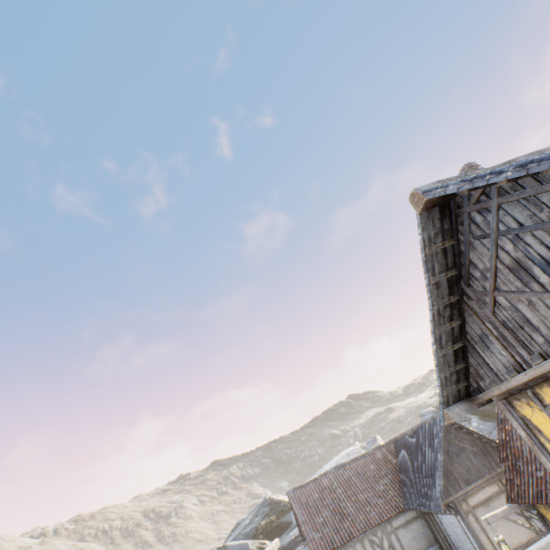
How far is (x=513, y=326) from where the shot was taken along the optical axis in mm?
5133

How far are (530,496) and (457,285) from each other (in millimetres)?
8929

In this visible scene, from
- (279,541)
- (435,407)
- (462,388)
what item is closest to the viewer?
(462,388)

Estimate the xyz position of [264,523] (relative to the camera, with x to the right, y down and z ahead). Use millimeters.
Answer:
(-1116, 26673, 34294)

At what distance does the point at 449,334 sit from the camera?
6.07 meters

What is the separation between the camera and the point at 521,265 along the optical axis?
4704 millimetres

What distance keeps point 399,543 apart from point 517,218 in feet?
62.0

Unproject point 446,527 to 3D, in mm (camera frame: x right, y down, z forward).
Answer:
(8169, 12026, 15372)

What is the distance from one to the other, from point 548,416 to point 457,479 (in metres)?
12.1

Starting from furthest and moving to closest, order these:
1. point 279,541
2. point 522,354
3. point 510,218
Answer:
point 279,541, point 522,354, point 510,218

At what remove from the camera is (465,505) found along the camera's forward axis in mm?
14015

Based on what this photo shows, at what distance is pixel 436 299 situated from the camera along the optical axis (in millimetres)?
5796

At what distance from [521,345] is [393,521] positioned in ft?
55.5

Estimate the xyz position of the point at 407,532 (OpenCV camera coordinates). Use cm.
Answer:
(685, 1332, 1666)

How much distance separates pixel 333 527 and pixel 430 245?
18128mm

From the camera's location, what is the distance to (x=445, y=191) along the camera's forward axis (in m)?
4.68

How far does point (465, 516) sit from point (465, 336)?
12724 mm

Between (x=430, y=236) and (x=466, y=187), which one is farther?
(x=430, y=236)

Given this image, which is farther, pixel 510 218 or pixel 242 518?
pixel 242 518

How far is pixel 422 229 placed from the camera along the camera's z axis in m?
5.40

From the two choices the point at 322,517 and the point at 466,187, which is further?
the point at 322,517

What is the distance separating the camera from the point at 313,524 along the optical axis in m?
17.6

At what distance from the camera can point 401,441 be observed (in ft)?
65.8
